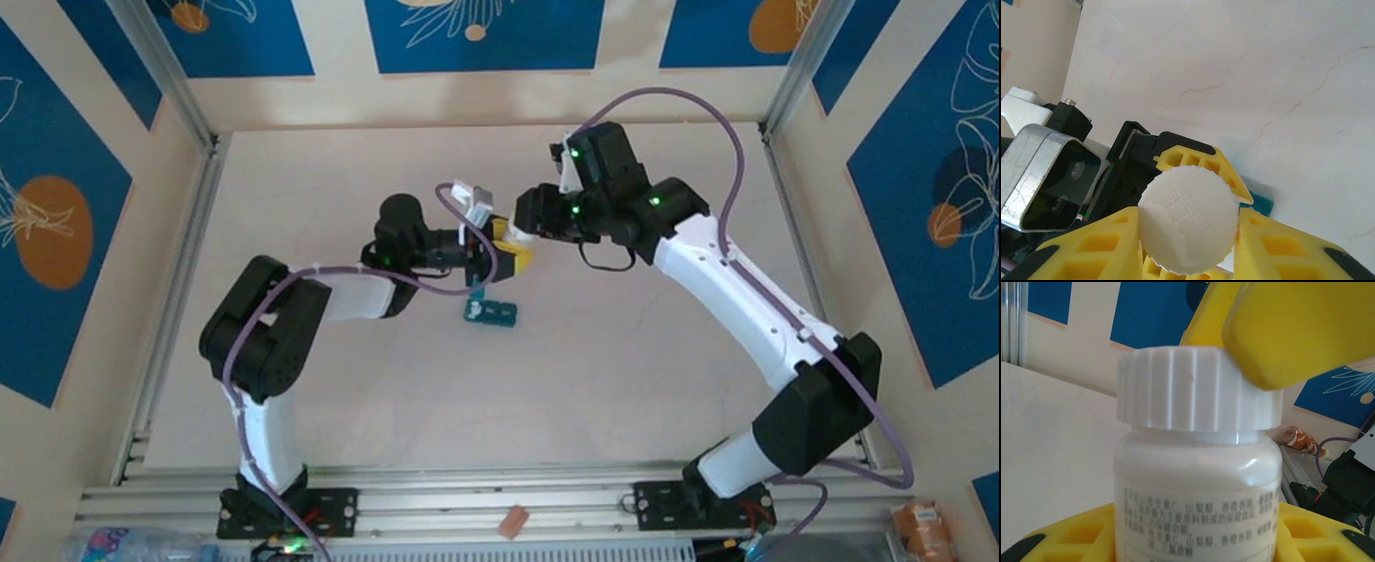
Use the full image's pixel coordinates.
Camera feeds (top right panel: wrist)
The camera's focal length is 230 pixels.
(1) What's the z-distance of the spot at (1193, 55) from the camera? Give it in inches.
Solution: 16.1
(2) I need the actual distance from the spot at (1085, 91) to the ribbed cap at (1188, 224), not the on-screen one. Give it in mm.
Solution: 568
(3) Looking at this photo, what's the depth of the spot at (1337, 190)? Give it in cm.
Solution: 26.9
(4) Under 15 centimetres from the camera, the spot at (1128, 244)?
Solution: Yes.
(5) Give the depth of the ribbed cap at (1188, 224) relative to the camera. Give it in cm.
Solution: 8.4
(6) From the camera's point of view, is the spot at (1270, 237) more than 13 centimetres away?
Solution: No.
